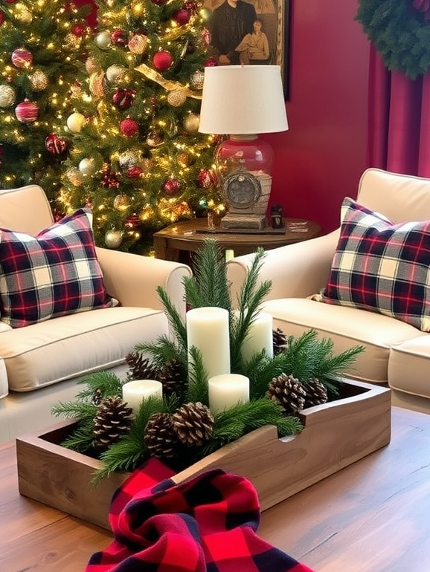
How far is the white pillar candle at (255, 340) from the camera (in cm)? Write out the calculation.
Opposite edges: (265, 312), (244, 362)
Physical size ≈ 12.4 cm
Size in pixels = sqrt((265 - 244)^2 + (362 - 312)^2) = 54 px
Focal length ≈ 960 px
Depth = focal length * physical size / size in pixels = 960 * 12.4 / 54 = 220.4 cm
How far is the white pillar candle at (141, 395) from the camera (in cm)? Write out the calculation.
Opposite edges: (122, 394), (162, 394)
Physical size ≈ 8.4 cm
Size in pixels = 162 - 122 = 40 px
Depth = focal length * physical size / size in pixels = 960 * 8.4 / 40 = 201.6 cm
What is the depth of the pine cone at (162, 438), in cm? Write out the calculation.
Opposite edges: (154, 413), (170, 465)
Physical size ≈ 10.7 cm
Size in pixels = sqrt((170 - 154)^2 + (465 - 413)^2) = 54 px
Depth = focal length * physical size / size in pixels = 960 * 10.7 / 54 = 190.2 cm
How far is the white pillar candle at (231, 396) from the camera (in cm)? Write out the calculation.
Opposite edges: (208, 394), (249, 394)
Physical size ≈ 8.6 cm
Size in pixels = 249 - 208 = 41 px
Depth = focal length * physical size / size in pixels = 960 * 8.6 / 41 = 201.4 cm
